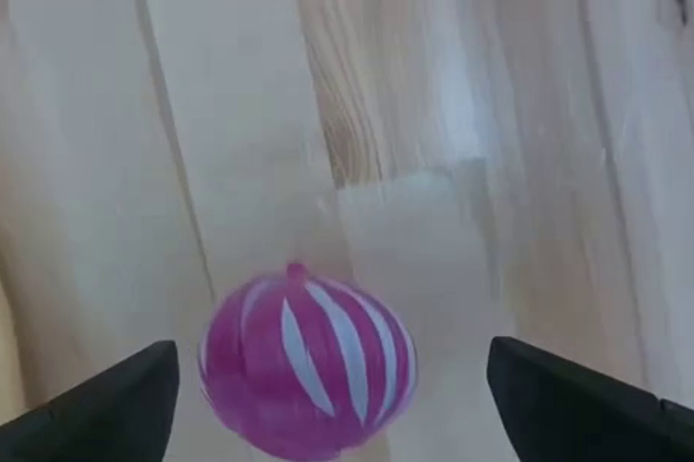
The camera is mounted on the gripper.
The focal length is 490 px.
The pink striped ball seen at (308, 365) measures 1.8 in across.
